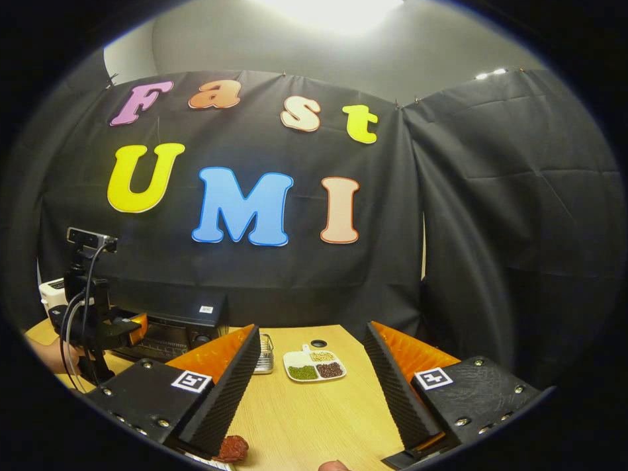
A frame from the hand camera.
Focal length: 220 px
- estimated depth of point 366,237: 33 inches
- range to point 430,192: 33 inches
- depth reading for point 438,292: 30 inches
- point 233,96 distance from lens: 27 inches
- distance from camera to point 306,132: 31 inches
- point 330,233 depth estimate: 31 inches
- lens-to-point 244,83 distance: 28 inches
